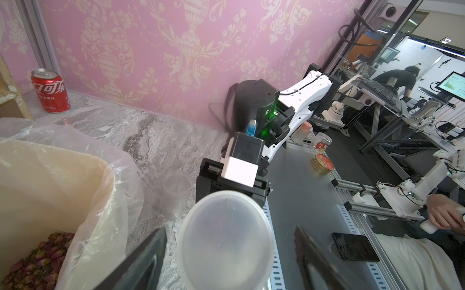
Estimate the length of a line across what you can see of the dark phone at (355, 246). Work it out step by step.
Actual span ≈ 9.7 cm
Endpoints: (354, 261), (356, 234)
Span in the image = √((356 - 354)² + (261 - 234)²) = 27 px
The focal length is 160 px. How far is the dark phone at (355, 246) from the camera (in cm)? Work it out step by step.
Depth = focal length × actual span / span in the image = 160 × 9.7 / 27 = 57.5 cm
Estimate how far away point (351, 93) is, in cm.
70.8
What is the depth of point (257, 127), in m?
0.249
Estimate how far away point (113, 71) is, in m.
0.645
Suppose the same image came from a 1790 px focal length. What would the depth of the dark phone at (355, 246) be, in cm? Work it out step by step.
Depth = focal length × actual span / span in the image = 1790 × 9.7 / 27 = 643.1 cm
